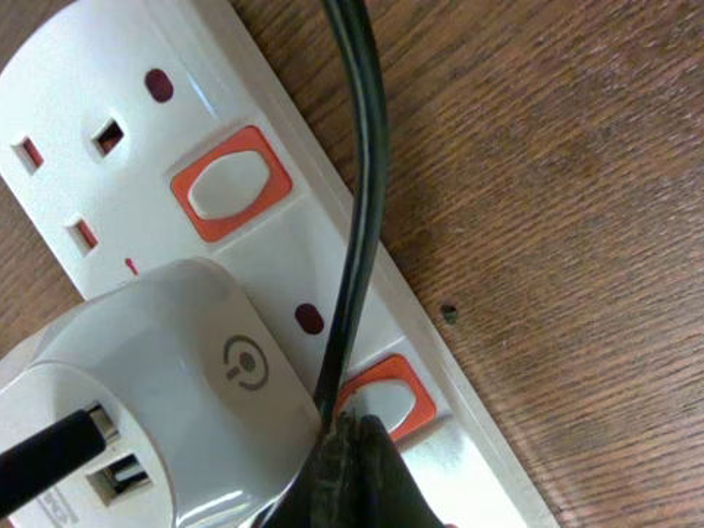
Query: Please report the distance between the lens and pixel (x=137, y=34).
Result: 0.096 m
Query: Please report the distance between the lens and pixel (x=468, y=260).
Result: 0.110 m
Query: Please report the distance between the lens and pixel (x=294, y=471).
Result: 0.080 m
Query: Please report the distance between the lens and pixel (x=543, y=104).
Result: 0.098 m
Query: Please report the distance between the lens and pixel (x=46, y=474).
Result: 0.066 m
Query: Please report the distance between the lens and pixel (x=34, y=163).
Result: 0.113 m
